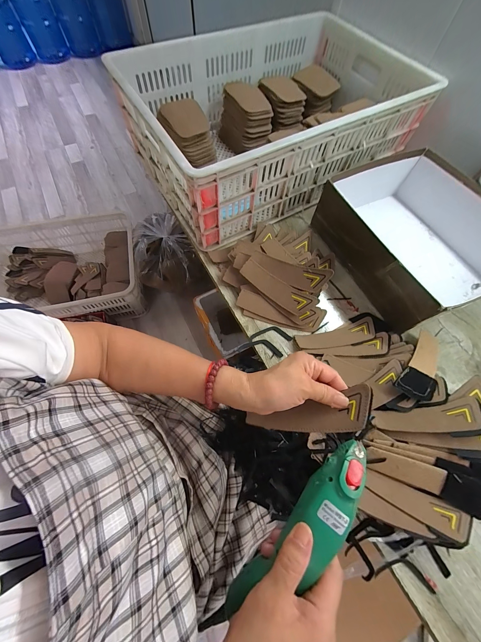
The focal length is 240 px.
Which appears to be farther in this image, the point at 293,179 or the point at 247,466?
the point at 293,179

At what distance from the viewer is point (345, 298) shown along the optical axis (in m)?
0.496

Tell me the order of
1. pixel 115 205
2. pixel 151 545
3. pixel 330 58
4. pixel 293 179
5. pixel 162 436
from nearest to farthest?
pixel 151 545 < pixel 162 436 < pixel 293 179 < pixel 330 58 < pixel 115 205

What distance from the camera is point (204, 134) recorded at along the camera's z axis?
1.869ft

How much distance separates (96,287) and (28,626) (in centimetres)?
105.1

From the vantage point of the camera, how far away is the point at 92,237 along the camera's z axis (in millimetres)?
1172

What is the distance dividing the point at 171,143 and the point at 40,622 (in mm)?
506

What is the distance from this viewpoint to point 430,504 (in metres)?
0.338

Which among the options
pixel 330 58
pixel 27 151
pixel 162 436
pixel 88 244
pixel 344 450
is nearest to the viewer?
pixel 344 450

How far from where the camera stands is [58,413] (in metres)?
0.178

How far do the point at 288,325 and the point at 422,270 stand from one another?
0.346m

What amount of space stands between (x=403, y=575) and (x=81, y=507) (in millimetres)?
422

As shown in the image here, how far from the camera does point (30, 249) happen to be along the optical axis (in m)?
1.144

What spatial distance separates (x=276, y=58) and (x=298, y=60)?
0.096 meters

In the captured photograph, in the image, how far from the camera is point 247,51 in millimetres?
610

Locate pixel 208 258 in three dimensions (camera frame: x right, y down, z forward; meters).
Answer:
(-0.072, -0.138, 0.525)

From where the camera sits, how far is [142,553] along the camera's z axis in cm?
18.4

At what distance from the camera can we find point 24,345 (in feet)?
0.561

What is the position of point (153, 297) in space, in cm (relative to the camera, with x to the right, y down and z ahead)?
(-37.4, -10.4, 102.4)

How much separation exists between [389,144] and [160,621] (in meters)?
0.868

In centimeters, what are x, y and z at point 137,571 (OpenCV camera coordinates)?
(-7.6, 18.3, 17.8)

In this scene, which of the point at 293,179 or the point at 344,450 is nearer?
the point at 344,450

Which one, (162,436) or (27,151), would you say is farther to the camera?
(27,151)
